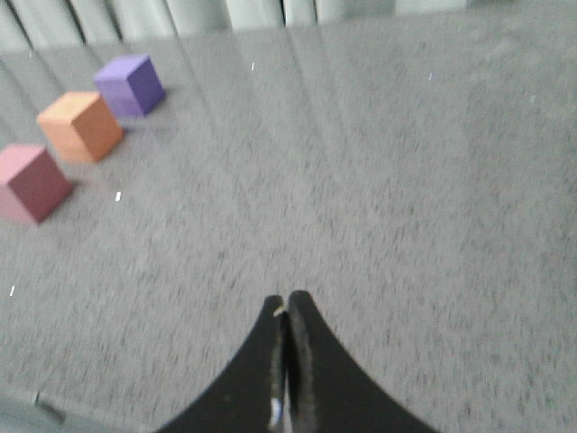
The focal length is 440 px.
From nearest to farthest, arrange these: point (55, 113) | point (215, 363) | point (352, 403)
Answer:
1. point (352, 403)
2. point (215, 363)
3. point (55, 113)

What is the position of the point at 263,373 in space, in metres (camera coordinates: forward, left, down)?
(0.077, 0.004, 0.029)

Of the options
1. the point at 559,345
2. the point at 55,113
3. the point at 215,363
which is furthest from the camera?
the point at 55,113

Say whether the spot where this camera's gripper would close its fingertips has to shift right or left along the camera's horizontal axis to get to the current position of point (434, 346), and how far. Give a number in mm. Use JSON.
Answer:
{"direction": "right", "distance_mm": 92}

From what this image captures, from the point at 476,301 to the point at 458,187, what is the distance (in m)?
0.12

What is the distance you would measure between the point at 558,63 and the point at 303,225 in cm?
34.5

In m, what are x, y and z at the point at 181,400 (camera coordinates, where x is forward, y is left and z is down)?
(0.298, 0.069, 0.130)

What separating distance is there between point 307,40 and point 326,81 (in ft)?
0.48

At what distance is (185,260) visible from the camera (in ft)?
1.29

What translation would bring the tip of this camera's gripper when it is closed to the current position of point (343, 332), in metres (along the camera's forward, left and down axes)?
(0.190, -0.036, 0.055)

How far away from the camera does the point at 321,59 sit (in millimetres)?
629

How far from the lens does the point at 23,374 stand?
0.34m

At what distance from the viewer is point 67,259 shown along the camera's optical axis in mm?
432

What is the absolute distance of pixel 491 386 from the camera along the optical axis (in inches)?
10.23

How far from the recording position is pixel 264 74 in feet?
2.08

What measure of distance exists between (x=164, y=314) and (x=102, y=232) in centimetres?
14.3

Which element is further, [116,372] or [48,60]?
[48,60]

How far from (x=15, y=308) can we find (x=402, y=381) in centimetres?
33.6

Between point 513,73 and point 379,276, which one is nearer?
point 379,276

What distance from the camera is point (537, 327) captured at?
27.9 cm

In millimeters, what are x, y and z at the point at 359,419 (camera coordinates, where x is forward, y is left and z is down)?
(62, -10, 30)

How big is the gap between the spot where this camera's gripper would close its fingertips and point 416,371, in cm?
19.1

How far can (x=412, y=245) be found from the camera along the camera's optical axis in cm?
34.8

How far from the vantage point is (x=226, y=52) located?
72.2 cm

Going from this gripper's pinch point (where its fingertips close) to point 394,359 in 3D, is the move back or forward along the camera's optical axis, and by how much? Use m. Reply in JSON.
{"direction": "forward", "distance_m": 0.168}

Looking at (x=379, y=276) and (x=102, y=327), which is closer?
(x=379, y=276)

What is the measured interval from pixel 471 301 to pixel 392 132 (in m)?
0.22
